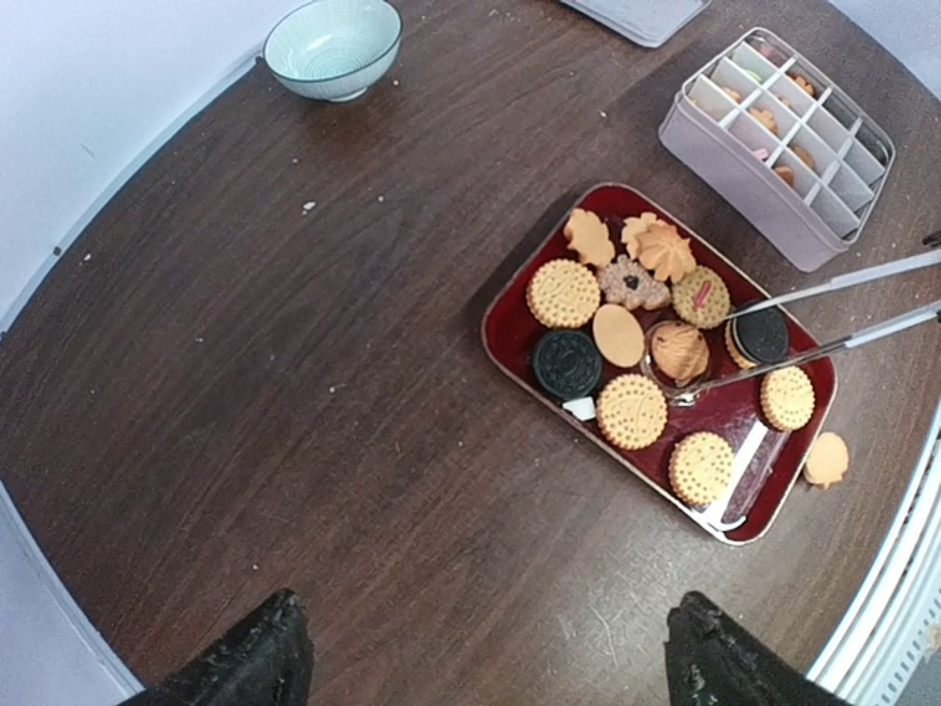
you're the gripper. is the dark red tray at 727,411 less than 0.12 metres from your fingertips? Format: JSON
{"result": false}
